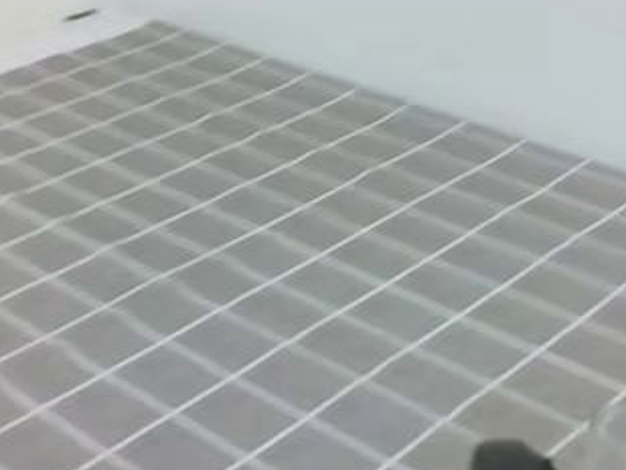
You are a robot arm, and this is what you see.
Q1. How far into the scene is pixel (394,9), counting from the camera (mm)? Roughly is fine.
A1. I'd estimate 864 millimeters.

Q2. Tell me the distance from the viewpoint to pixel (582,454). [mm] Roughly is fine.
A2. It's 527 millimeters away.

Q3. Which of pixel (416,272) and pixel (535,92) is at the greater distance from the camera?
A3. Pixel (535,92) is farther.

Q4. If you measured from the camera, would pixel (169,19) or pixel (422,199) be closer?
A4. pixel (422,199)

